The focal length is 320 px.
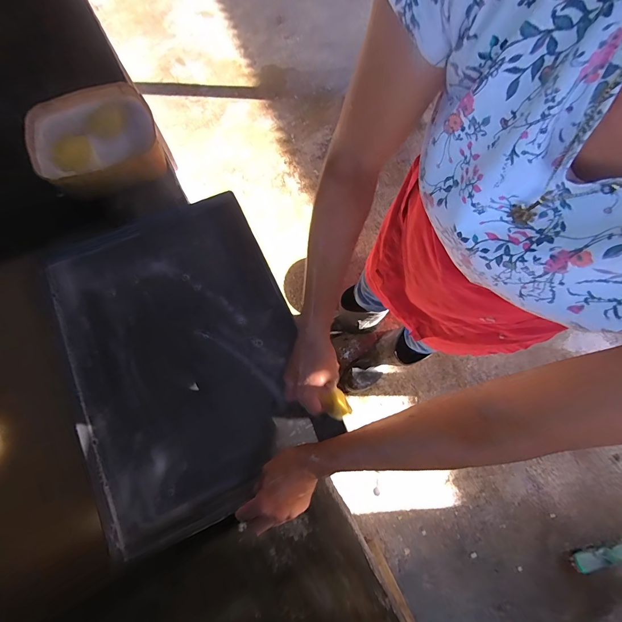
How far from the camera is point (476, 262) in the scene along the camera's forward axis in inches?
9.97

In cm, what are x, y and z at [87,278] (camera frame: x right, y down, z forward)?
(-37.6, -5.4, 53.1)

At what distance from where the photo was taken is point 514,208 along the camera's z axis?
0.214 m

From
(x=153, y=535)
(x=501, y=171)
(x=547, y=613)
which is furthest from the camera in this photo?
(x=547, y=613)

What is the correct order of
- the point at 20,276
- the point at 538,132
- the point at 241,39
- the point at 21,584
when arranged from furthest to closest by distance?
the point at 241,39, the point at 20,276, the point at 21,584, the point at 538,132

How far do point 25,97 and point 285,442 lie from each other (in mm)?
1072

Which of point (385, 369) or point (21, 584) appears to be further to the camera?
point (385, 369)

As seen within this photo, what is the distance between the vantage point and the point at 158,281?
0.531 m

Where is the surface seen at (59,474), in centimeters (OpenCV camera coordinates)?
(-43.5, 28.3, 54.8)

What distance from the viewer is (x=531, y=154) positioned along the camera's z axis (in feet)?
0.593

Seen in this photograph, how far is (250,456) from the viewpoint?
1.518 feet

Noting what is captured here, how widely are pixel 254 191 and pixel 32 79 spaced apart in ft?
2.595

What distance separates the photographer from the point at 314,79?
1.722 m

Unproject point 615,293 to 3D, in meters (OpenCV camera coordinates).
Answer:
(0.192, -0.011, 0.200)

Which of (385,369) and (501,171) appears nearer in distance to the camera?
(501,171)

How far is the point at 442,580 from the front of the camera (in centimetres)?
107.6

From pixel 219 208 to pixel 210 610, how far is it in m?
0.598

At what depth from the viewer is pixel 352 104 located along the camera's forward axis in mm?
274

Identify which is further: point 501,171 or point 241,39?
point 241,39

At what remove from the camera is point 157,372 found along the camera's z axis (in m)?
0.490

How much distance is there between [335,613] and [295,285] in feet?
3.504

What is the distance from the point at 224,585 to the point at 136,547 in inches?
4.98

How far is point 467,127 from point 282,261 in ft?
4.058
